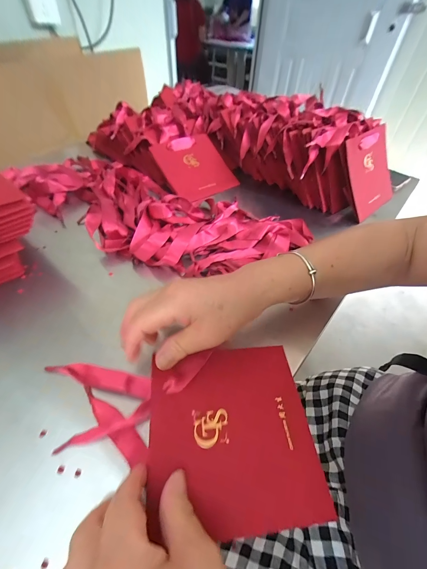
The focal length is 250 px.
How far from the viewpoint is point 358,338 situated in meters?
1.29

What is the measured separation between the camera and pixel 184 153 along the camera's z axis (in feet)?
1.65

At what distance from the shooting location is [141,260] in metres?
0.36

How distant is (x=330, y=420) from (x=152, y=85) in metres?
1.57

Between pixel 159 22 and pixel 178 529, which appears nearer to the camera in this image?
pixel 178 529

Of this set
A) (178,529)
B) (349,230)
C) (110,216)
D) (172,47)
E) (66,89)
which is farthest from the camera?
(172,47)

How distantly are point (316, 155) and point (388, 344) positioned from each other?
47.41 inches

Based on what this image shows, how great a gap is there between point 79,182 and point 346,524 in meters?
0.65

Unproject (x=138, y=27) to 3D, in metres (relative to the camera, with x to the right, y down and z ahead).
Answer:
(-0.322, -1.098, 1.061)

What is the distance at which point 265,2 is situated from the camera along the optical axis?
127.4 centimetres

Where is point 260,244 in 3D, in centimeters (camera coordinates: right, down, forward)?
(6.9, -5.9, 36.5)

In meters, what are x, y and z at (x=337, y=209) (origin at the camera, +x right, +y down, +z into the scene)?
(0.233, -0.141, 0.466)

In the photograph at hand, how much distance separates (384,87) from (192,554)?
2485 millimetres

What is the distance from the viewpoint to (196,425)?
0.21m

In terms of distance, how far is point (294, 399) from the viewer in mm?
241

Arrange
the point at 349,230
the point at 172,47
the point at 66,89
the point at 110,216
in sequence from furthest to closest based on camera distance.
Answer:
the point at 172,47 > the point at 66,89 > the point at 110,216 > the point at 349,230

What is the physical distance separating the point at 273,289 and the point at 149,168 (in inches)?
16.87

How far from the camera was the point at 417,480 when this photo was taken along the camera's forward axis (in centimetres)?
25.0

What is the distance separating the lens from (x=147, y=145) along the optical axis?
49.4 centimetres

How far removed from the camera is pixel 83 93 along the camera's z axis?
2.613ft

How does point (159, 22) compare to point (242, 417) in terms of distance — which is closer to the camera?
point (242, 417)

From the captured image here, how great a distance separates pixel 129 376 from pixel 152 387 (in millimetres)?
32

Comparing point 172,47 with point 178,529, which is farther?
point 172,47
